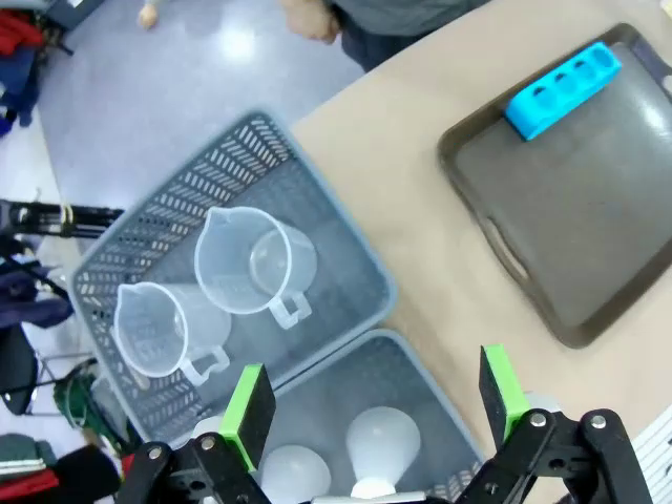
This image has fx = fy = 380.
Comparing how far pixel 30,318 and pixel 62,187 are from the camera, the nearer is pixel 30,318.
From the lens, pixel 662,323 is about 36 centimetres away.
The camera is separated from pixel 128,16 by 163 centimetres.
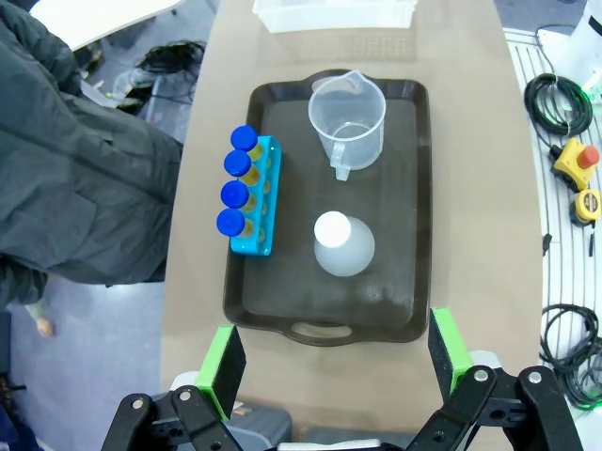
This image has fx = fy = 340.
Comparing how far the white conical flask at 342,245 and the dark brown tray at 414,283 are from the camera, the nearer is the white conical flask.
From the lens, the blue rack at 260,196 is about 46 centimetres away.
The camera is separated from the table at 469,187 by 46 centimetres.
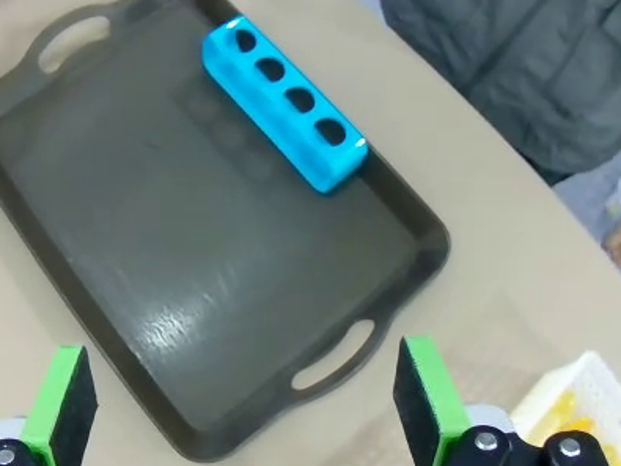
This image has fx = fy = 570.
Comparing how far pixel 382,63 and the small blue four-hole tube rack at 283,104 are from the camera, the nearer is the small blue four-hole tube rack at 283,104.
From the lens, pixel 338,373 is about 43 centimetres away.
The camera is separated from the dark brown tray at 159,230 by 47 centimetres.
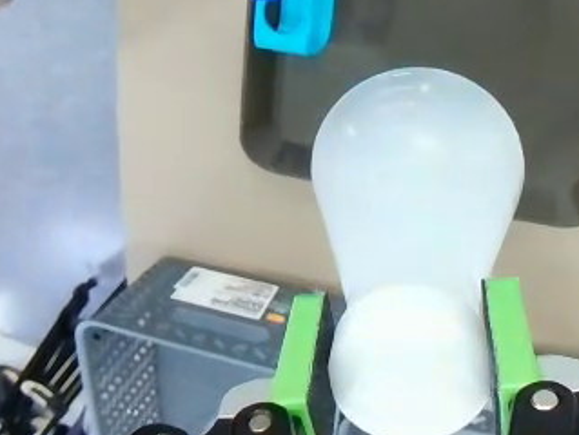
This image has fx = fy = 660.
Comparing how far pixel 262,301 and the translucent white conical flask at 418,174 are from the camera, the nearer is the translucent white conical flask at 418,174.
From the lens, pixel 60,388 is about 127 centimetres away.
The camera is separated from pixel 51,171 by 180 centimetres.
